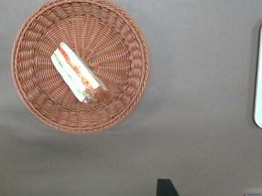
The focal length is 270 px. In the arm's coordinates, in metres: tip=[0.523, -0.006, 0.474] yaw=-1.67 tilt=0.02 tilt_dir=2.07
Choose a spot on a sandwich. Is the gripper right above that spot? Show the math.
Sandwich: at (77, 73)
Where the gripper would land: (95, 93)
Error right in the picture ≈ -0.035 m
Error up in the picture ≈ 0.035 m
Picture right, in the arm's axes = (cos(yaw), sin(yaw)) = (cos(-1.67), sin(-1.67)) = (-0.099, -0.995)
Picture up, in the arm's axes = (-sin(yaw), cos(yaw)) = (0.995, -0.099)
Move = error right × picture right + error up × picture up = -0.035 × (-0.099, -0.995) + 0.035 × (0.995, -0.099) = (0.038, 0.031) m
Goal = tip + move = (0.523, -0.006) + (0.038, 0.031) = (0.561, 0.025) m
Length of the move = √(0.038² + 0.031²) = 0.049 m
Lined up (within 0.02 m)? 0.049 ≥ 0.02, so no
